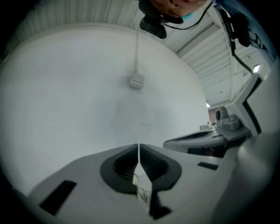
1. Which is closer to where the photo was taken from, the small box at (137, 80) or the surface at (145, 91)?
The small box at (137, 80).
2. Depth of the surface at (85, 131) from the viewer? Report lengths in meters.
0.255 m.
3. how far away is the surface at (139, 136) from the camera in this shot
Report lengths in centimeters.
37.6 cm.
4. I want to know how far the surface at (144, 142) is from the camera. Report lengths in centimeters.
38.4 cm.
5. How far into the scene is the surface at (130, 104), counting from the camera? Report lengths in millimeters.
387 mm.
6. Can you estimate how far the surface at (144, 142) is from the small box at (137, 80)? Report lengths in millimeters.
374 mm.
